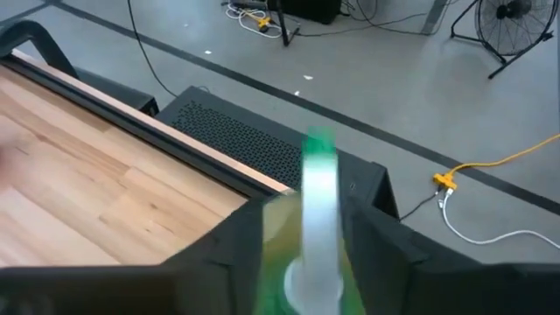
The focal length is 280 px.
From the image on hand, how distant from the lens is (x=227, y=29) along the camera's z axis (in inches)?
86.95

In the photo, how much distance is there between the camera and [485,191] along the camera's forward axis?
1363 millimetres

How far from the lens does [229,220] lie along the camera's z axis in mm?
81

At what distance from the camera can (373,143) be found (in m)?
1.535

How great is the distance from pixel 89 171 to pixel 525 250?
157.6 cm

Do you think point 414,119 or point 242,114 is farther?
point 414,119

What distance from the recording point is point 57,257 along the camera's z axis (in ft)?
0.972

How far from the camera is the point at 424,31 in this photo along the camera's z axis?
7.211 feet

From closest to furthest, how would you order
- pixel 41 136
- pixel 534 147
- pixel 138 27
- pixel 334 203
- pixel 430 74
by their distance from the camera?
pixel 334 203
pixel 41 136
pixel 534 147
pixel 430 74
pixel 138 27

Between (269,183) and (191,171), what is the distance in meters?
0.105

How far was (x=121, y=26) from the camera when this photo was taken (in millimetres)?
2219

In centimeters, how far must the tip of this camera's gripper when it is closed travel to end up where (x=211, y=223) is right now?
24.0

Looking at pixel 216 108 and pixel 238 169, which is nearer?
pixel 238 169

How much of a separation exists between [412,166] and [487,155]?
43.8cm

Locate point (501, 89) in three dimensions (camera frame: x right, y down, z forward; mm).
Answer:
(1461, -458, 1826)

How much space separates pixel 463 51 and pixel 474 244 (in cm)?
156.2

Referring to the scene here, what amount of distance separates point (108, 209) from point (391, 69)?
199.6 cm

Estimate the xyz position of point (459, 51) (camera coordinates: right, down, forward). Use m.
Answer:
(1.351, -0.808, 2.081)

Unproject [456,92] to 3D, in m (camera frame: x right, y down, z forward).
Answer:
(1.145, -0.434, 1.800)

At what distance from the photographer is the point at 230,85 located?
1.809 metres

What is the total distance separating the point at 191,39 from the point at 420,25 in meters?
1.812

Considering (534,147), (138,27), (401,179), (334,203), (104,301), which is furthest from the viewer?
(138,27)

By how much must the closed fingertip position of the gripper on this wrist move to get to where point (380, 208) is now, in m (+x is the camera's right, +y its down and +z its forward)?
(0.188, 0.077, 0.440)

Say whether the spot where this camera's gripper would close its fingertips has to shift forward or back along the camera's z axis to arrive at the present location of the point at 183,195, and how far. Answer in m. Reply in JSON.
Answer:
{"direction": "forward", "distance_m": 0.237}

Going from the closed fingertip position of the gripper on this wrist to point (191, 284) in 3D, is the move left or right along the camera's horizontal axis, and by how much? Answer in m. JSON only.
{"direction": "left", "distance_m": 0.022}

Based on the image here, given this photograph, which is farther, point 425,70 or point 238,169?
point 425,70

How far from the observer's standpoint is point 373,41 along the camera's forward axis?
2.134m
